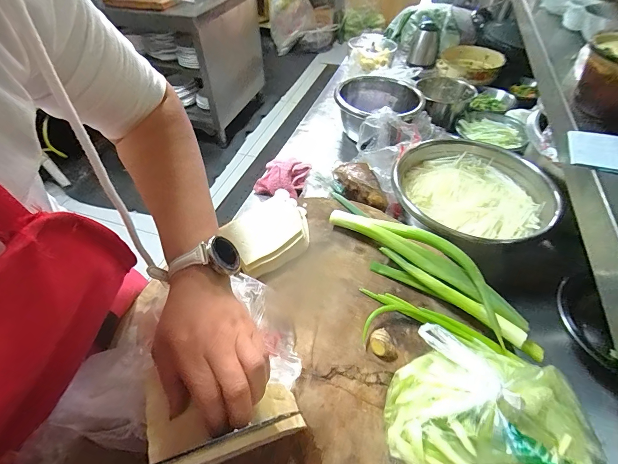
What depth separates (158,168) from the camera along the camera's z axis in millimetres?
317

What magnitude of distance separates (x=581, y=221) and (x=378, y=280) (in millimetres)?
309

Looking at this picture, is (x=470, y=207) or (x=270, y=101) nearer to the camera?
(x=470, y=207)

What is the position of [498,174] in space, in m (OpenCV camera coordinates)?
(0.372, -0.114, 0.613)

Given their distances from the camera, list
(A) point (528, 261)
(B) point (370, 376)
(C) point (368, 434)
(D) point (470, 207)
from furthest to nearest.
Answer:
(A) point (528, 261)
(D) point (470, 207)
(B) point (370, 376)
(C) point (368, 434)

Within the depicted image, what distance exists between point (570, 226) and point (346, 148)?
48.0 centimetres

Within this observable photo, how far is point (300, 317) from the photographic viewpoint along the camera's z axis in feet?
1.232

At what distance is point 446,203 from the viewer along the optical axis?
546mm

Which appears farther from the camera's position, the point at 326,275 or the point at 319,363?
the point at 326,275

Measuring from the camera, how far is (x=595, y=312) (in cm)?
46.8

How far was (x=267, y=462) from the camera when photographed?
27.9 centimetres

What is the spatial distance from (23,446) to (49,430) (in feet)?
0.060

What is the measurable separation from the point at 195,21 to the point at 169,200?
1.736 m

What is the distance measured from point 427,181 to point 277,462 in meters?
0.506

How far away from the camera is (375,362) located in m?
0.337

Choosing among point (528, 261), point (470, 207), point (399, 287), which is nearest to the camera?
point (399, 287)

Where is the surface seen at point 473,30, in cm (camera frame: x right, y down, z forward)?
(58.6, -71.9, 111.2)

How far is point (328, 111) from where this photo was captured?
0.936 metres

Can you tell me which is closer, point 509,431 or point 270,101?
point 509,431

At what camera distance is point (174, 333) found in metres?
0.244

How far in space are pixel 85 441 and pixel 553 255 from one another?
0.767m

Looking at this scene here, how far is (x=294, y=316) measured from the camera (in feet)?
1.235

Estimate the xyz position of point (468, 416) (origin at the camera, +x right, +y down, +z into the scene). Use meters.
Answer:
(0.122, 0.142, 0.240)
